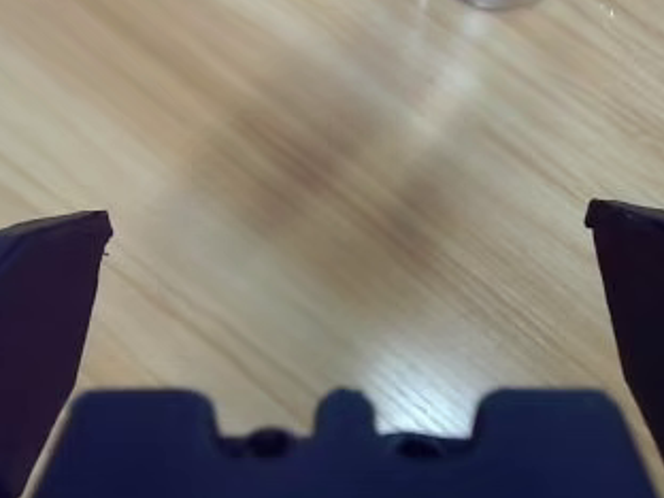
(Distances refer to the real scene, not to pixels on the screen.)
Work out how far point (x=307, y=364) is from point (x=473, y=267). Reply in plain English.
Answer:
Going straight from point (x=307, y=364) to point (x=473, y=267) covers 8 centimeters.
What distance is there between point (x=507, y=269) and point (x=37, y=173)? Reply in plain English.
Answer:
Point (x=507, y=269) and point (x=37, y=173) are 21 centimeters apart.
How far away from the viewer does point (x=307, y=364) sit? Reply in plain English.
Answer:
In camera coordinates, point (x=307, y=364) has a depth of 27 centimeters.
